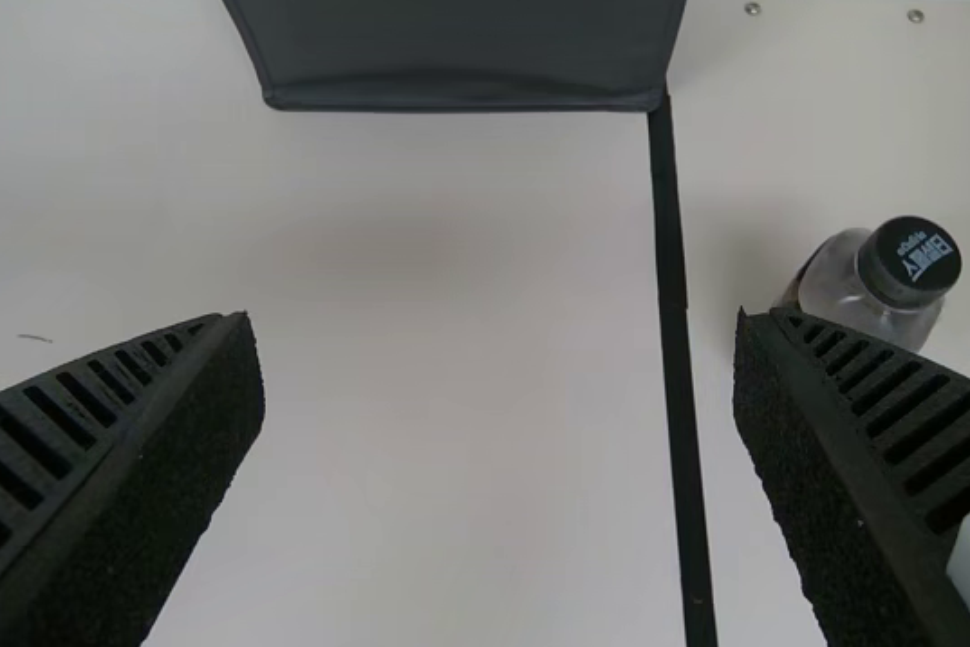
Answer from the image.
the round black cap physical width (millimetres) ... 38
